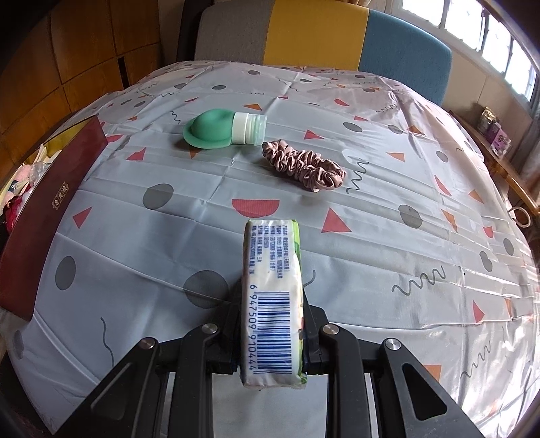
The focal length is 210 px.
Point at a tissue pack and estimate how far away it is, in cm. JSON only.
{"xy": [272, 263], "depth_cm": 8.6}
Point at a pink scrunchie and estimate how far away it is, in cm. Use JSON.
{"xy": [304, 165], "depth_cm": 18.1}
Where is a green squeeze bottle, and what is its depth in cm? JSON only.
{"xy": [219, 130], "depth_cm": 18.5}
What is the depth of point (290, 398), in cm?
9.1
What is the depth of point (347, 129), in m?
0.258
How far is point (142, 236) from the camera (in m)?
0.142
